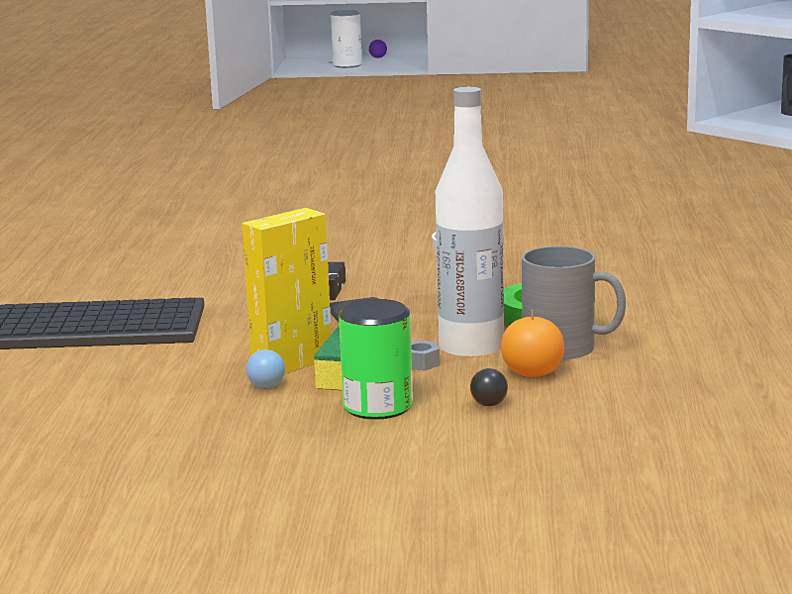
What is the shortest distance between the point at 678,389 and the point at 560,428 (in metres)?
0.165

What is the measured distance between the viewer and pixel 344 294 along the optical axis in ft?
6.537

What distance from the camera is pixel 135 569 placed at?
1315mm

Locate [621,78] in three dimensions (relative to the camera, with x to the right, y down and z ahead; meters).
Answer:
(0.481, -0.467, 3.303)

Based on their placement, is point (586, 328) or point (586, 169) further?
point (586, 169)

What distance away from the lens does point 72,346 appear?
183.6cm

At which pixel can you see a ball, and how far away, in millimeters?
(488, 387), 1606 millimeters

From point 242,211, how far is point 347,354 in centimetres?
84.2

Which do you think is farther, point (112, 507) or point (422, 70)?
point (422, 70)

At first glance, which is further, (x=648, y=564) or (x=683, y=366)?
(x=683, y=366)

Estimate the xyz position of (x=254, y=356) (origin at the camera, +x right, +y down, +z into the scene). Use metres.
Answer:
(-0.153, 0.065, 1.679)

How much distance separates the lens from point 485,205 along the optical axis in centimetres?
171.6

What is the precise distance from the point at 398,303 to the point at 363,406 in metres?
0.113

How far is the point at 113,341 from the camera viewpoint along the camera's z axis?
6.021ft

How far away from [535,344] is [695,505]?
326 mm

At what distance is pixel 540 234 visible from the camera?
87.52 inches

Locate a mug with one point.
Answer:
(567,295)

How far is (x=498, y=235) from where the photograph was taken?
174.0 cm

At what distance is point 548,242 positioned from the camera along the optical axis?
2.184 m
